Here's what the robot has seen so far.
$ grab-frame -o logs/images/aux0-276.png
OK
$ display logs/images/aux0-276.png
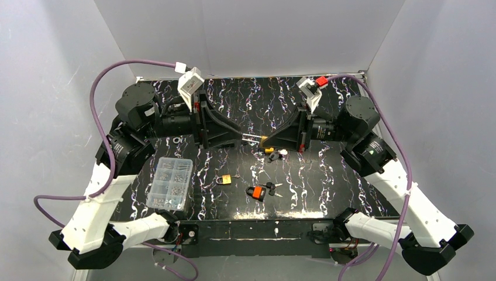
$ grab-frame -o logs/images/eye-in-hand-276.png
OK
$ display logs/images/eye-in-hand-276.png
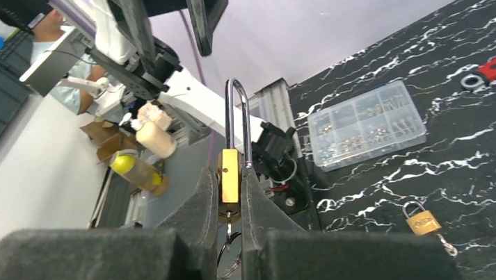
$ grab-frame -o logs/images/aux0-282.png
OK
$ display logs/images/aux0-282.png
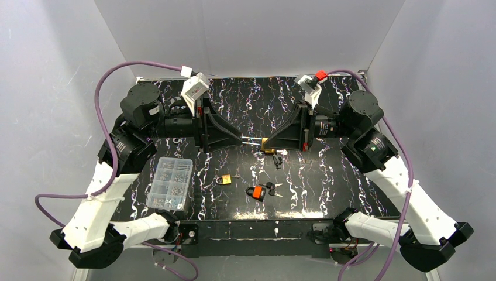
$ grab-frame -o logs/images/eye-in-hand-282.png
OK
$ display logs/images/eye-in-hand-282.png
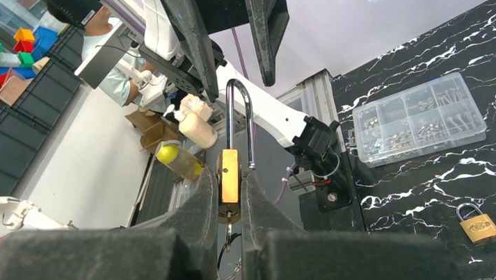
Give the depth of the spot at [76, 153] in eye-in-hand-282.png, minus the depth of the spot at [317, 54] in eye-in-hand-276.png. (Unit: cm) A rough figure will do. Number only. 141
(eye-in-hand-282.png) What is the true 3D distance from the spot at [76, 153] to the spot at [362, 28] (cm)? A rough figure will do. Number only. 220
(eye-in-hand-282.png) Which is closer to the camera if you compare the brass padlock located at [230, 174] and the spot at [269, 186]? brass padlock located at [230, 174]
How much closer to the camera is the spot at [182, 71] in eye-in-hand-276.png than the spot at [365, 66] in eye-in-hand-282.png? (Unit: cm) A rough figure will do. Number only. 25
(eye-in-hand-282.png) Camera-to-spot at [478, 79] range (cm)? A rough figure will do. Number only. 57
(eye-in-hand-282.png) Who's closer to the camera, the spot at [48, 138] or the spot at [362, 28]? spot at [362, 28]
